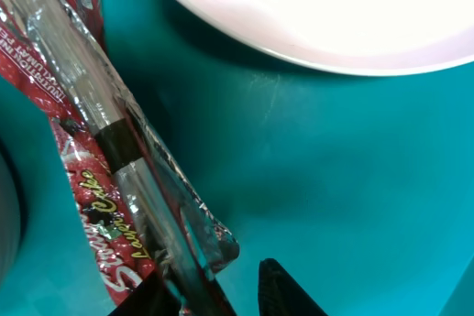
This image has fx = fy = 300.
What planar move lines the claw up with the plate seen at (352, 37), no forward motion? Round it. Write numbers in words. Right by two inches, then up by three inches.
How far away along the pointing direction is the plate seen at (352, 37) from the gripper fingertips? Round it. Write numbers in words. One inch.
